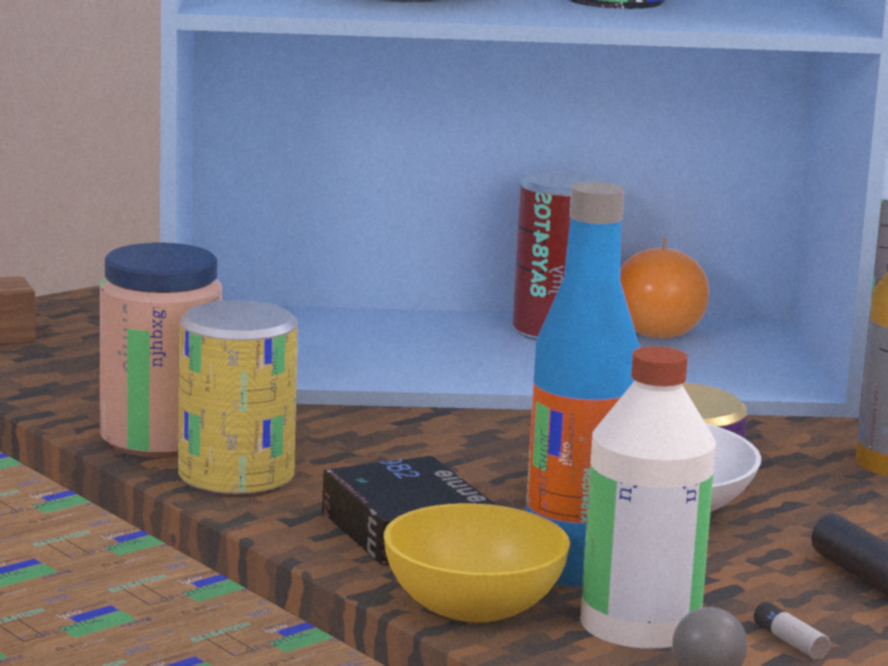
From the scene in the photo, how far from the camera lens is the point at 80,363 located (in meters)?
1.675

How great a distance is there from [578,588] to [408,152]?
544 mm

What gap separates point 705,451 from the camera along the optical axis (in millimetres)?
1225

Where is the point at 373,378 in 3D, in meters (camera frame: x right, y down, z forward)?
(-0.051, 0.033, 1.635)

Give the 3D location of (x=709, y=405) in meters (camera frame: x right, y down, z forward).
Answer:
(0.180, 0.049, 1.534)

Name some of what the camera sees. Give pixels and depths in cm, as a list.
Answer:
- bowl (475, 550): 132.3 cm
- jar (147, 340): 146.4 cm

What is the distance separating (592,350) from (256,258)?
1.841ft

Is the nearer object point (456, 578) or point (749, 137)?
point (456, 578)

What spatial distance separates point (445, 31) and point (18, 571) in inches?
60.06

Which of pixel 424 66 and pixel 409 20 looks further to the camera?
pixel 424 66

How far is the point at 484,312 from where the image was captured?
180.7cm

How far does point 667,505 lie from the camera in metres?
1.220

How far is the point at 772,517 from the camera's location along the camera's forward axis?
143.8cm

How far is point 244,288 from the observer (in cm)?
179.3

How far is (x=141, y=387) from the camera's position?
1.474 meters

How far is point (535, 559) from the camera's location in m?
1.307

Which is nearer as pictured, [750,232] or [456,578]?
[456,578]

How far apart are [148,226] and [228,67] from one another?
7.403 ft
